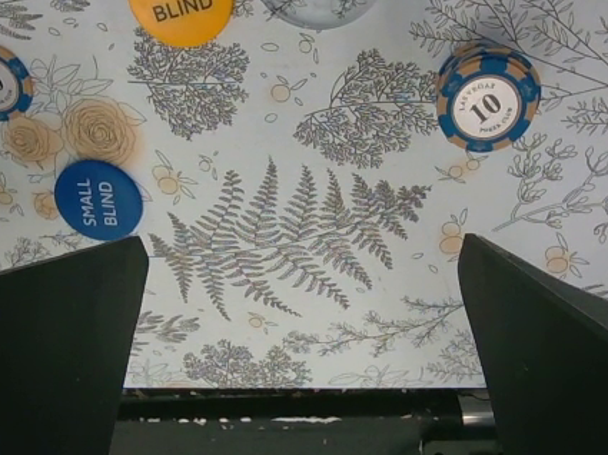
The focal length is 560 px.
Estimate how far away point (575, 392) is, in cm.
8.9
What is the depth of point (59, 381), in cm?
10.5
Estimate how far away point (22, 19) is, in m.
0.268
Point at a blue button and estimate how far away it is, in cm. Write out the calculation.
Location: (99, 201)
Edge pixels: (57, 179), (139, 220)
Size in pixels = sqrt((139 - 57)**2 + (220 - 179)**2) = 92 px
Physical size ~ 4.9 cm
Depth = focal length * physical size / size in pixels = 560 * 4.9 / 92 = 29.8 cm
